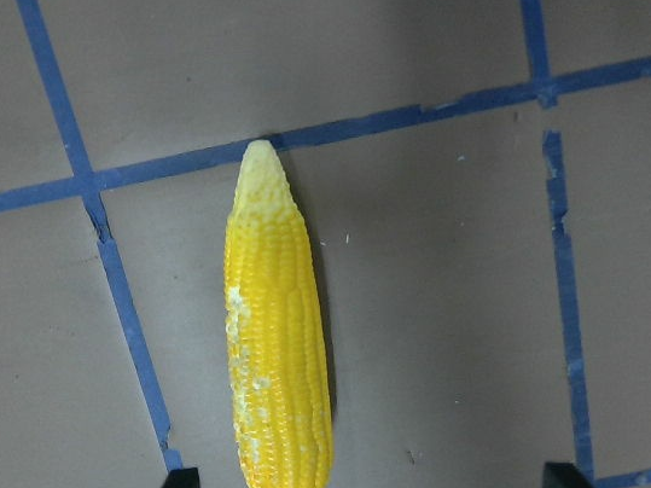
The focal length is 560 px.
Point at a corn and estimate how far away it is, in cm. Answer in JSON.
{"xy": [278, 376], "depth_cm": 26.8}
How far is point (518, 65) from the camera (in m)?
0.28
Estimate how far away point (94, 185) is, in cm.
28.9
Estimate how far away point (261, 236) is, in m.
0.26
